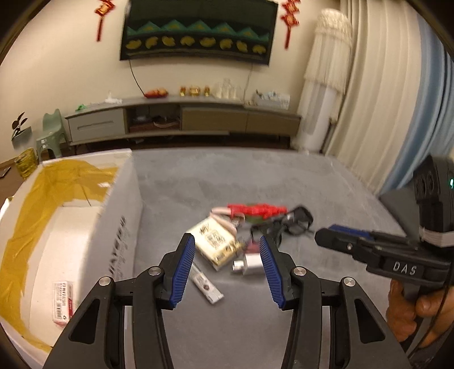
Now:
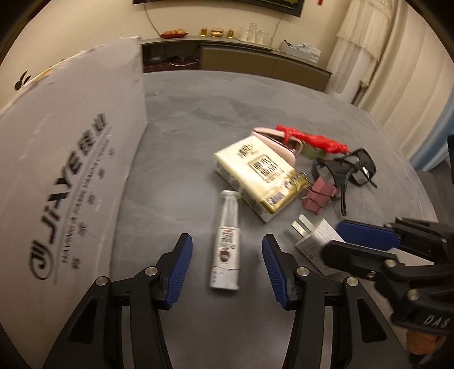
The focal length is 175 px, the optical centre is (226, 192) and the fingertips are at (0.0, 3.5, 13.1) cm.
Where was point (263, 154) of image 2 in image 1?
[215, 229]
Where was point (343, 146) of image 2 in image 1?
[281, 208]
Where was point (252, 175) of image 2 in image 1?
[207, 245]
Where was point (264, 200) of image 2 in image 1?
[213, 259]
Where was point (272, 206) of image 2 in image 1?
[217, 262]
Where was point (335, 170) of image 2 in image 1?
[267, 231]
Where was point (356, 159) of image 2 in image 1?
[289, 218]
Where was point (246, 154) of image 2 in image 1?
[204, 231]
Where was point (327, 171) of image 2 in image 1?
[260, 233]
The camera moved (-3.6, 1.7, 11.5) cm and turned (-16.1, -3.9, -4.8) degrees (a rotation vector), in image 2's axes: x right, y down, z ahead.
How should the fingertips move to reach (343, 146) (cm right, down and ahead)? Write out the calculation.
Same point in image 1: (281, 208)
Lens distortion: too large to triangulate
Depth by eye ≈ 20.0 cm
Right of the camera ≈ 16.5 cm
Down from the camera ≈ -6.4 cm
From the fingertips = (right, down, depth) − fingertips = (16.5, -6.4, 20.0) − (0.0, 3.5, 13.1) = (16.5, -9.9, 6.9) cm
Would closing now pinch that exact spot? no
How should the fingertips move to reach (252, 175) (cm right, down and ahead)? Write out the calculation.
Same point in image 1: (207, 245)
Lens distortion: small
Corrected for the turn = (207, 245) rotated by (16.1, 3.9, 4.8) degrees = (217, 193)
Parallax in x = 217 − 252 = -35 px
Pixels from centre = 217 − 226 = -9 px
Depth = (focal length × move right − pixels from centre × move ahead) / parallax = (175 × (-3.6) − (-9) × 11.5) / (-35) = (-630 − (-103.5)) / (-35) = -526.5 / (-35) = 15.0 cm
Right of the camera = (x − centre x) × depth / focal length = (252 − 226) × 15.0 / 175 = 2.2 cm
Down from the camera = (y − centre y) × depth / focal length = (175 − 192) × 15.0 / 175 = -1.5 cm
From the fingertips = (right, down, depth) − fingertips = (2.2, -1.5, 15.0) − (0.0, 3.5, 13.1) = (2.2, -5.0, 1.9) cm
Would closing now pinch that exact spot? no
